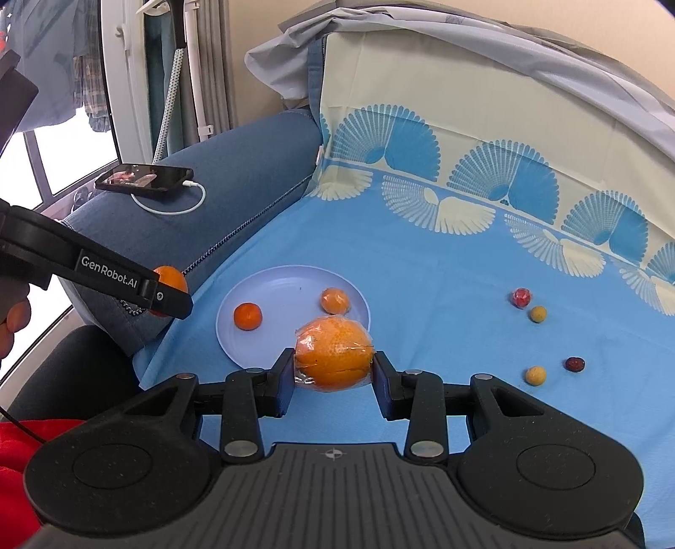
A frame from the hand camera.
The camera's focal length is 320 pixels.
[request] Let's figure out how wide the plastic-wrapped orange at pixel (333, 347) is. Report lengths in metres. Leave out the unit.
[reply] 0.033
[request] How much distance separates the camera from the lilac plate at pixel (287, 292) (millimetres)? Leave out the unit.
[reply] 456
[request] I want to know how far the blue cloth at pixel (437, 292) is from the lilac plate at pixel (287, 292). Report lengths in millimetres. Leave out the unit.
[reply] 229
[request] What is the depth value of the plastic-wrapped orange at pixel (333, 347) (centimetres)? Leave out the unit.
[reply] 12.6
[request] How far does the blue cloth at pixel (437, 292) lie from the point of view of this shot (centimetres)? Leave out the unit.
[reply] 47.4
